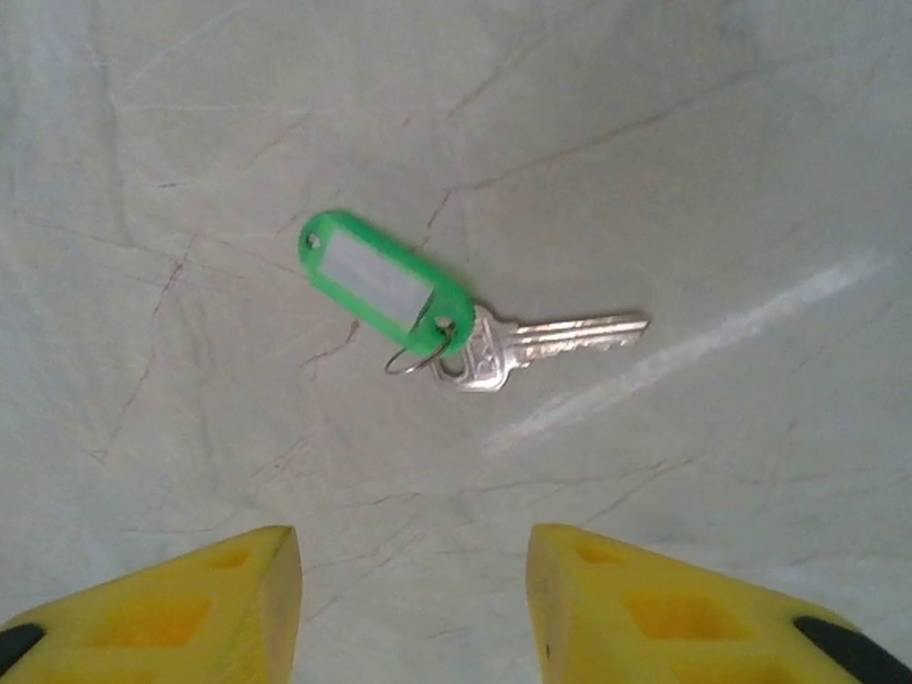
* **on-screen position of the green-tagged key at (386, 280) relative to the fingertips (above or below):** Above.
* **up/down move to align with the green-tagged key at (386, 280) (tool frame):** 0.6 inches up.
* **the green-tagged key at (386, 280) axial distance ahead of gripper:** 2.8 inches.
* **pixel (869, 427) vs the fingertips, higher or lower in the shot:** Higher.
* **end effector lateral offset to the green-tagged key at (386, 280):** 0.2 inches to the left.
